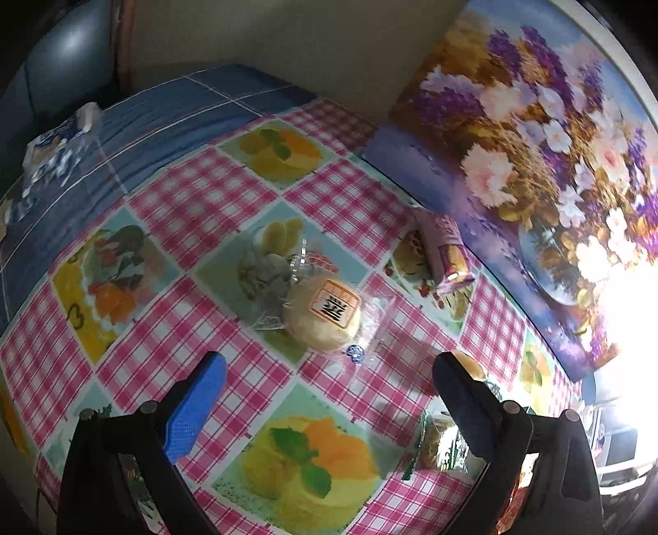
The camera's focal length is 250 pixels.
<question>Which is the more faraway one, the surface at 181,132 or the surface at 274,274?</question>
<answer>the surface at 181,132</answer>
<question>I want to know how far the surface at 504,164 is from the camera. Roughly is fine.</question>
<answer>23cm</answer>
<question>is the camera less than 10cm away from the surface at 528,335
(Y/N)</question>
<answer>N</answer>
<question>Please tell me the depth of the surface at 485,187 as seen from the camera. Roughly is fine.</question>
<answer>26cm</answer>
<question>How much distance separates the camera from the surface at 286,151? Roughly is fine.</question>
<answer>29cm</answer>
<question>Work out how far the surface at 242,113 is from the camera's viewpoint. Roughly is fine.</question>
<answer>31cm</answer>
